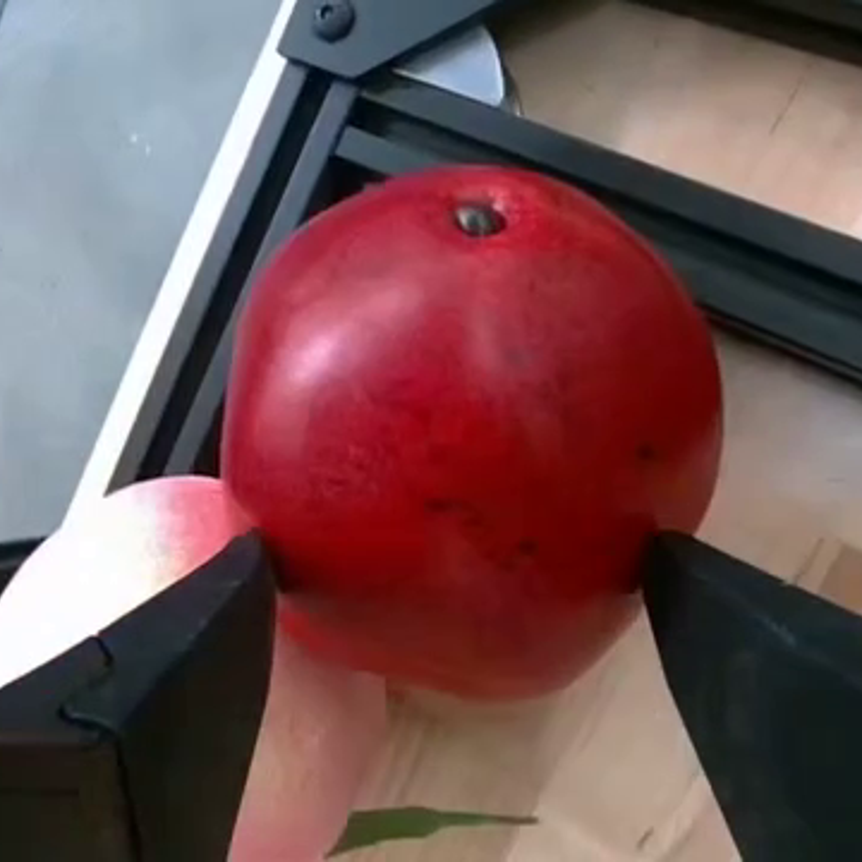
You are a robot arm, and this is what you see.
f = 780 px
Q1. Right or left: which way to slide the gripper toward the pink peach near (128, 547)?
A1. Left

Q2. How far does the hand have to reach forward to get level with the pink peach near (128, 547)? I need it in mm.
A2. 11 millimeters

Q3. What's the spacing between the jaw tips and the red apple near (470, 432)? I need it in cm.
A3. 2.6 centimeters

